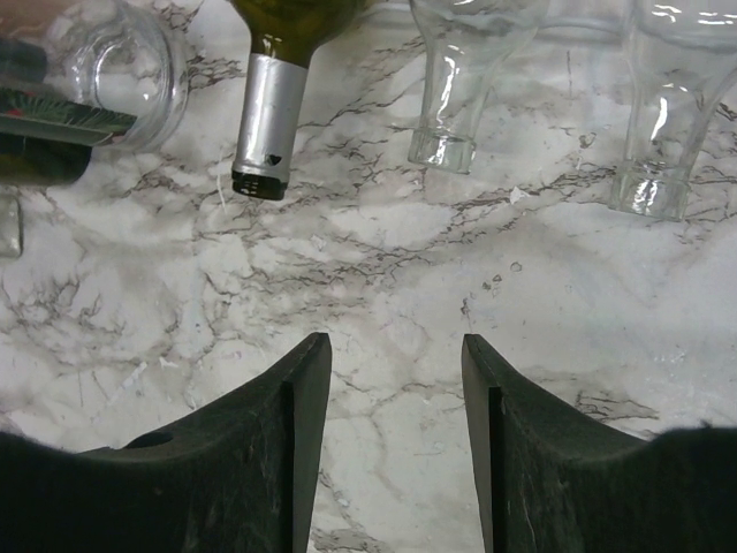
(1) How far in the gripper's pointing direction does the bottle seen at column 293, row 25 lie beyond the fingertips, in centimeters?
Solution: 16.1 centimeters forward.
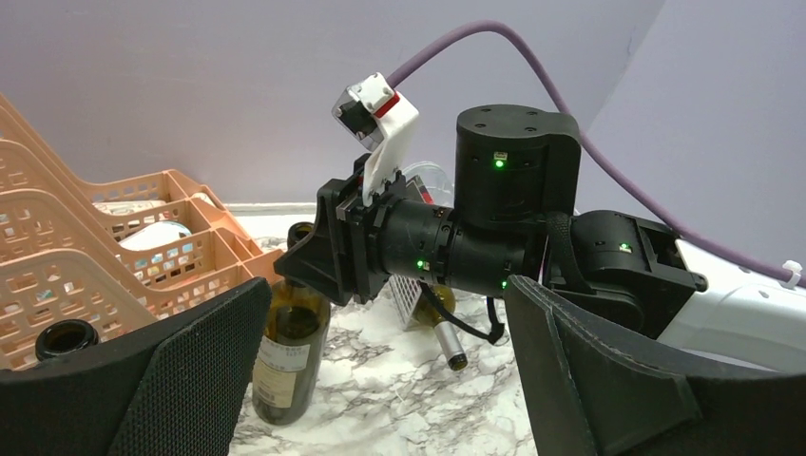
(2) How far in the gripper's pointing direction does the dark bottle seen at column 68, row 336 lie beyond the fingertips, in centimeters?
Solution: 2.7 centimeters forward.
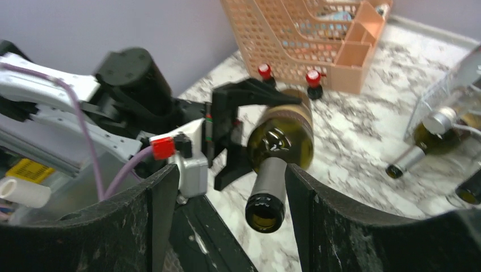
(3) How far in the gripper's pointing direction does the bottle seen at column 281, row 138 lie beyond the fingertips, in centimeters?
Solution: 7.6 centimeters forward.
